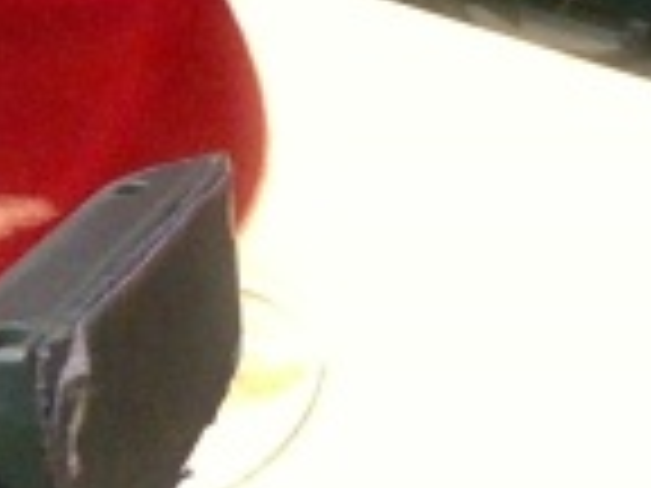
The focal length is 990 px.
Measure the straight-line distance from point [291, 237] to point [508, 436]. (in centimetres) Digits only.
17.6
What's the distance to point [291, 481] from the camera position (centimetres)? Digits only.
39.8
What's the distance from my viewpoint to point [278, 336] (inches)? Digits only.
18.2
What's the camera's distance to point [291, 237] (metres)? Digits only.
0.523
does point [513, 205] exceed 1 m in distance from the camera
no
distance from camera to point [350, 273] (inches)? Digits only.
19.4
